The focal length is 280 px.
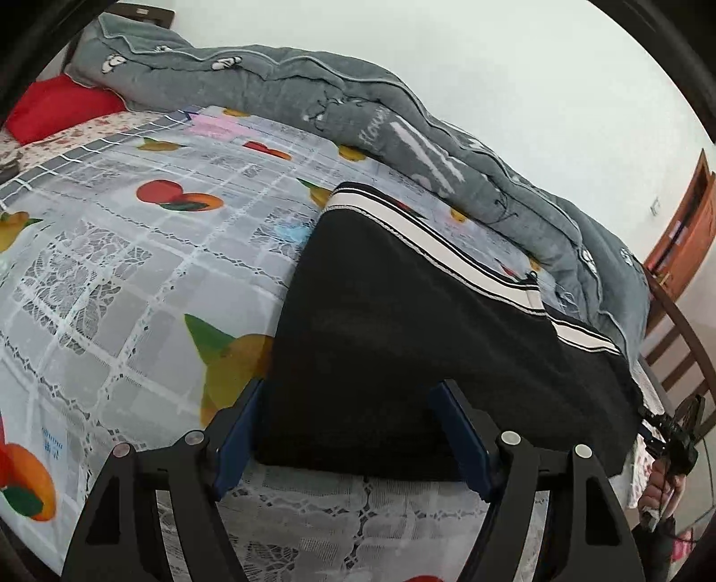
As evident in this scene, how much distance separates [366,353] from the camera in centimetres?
13.4

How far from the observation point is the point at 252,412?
0.092 m

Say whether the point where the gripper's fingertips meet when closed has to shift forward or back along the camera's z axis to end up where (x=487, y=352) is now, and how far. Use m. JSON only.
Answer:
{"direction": "forward", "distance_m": 0.036}

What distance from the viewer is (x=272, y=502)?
0.279ft

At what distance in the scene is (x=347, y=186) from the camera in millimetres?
250

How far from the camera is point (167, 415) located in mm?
87

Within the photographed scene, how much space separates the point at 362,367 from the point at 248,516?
0.276 ft

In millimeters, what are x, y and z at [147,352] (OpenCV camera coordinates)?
(-93, 19, 98)

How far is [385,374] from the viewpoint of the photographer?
12.9cm

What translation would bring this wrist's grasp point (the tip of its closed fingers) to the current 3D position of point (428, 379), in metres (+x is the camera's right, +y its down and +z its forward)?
(0.039, 0.001, 0.004)

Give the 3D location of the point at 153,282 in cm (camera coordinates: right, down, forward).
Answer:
(-10.9, -1.5, 12.2)

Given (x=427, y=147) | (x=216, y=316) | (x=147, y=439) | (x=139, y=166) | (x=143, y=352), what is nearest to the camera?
(x=147, y=439)

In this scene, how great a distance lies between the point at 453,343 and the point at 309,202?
199mm

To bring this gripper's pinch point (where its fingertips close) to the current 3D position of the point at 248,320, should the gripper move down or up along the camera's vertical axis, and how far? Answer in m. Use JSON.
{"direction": "up", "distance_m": 0.029}

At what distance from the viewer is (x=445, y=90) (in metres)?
0.570

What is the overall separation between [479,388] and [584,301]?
0.687m

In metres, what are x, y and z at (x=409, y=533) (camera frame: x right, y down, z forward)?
(0.026, 0.104, 0.096)

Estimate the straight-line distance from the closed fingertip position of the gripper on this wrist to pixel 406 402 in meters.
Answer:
0.028

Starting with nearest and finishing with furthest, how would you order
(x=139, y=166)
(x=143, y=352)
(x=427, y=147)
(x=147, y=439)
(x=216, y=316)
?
(x=147, y=439), (x=143, y=352), (x=216, y=316), (x=139, y=166), (x=427, y=147)

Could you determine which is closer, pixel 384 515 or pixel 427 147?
pixel 384 515

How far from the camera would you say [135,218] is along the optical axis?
0.469ft

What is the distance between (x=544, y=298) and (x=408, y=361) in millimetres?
535

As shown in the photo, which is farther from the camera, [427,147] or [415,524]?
[427,147]

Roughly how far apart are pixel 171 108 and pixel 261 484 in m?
0.639

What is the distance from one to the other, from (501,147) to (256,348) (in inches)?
35.02

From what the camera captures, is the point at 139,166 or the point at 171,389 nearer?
the point at 171,389

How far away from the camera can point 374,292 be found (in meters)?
0.166
